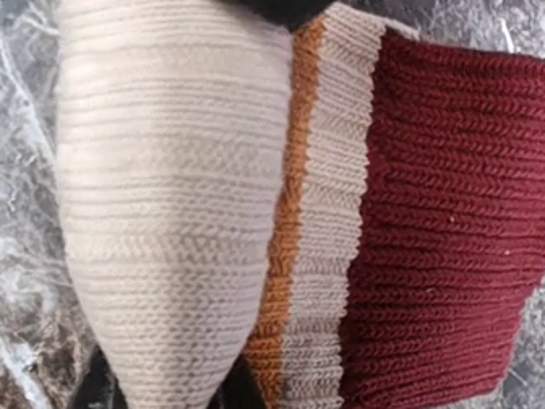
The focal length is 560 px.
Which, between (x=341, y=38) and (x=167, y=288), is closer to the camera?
(x=167, y=288)

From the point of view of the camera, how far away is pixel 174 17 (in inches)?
2.63

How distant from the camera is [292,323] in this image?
9.4 centimetres

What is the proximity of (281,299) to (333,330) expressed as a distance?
13mm

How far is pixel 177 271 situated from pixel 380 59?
0.170ft

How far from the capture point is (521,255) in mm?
103

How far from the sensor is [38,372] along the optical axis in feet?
0.303

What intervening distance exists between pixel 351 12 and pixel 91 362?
0.225 ft

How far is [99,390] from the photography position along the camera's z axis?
6.3 centimetres

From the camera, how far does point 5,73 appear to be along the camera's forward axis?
3.35 inches

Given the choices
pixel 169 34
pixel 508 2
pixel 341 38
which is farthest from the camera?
pixel 508 2

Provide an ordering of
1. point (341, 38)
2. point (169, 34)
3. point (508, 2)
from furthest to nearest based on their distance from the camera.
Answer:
point (508, 2) > point (341, 38) > point (169, 34)

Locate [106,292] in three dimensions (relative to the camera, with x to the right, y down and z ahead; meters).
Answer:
(-0.021, 0.012, 0.069)

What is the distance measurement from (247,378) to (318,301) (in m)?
0.030

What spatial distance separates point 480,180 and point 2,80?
0.283 feet

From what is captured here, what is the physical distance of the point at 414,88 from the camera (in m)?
0.095

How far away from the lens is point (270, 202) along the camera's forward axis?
78mm

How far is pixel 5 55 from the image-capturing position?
3.34 inches

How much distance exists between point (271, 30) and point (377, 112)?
0.097 ft

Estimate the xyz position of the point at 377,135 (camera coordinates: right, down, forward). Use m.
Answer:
(0.018, -0.012, 0.095)

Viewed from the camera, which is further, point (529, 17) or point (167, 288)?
point (529, 17)

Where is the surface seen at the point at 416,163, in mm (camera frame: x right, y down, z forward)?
(25, -7, 96)
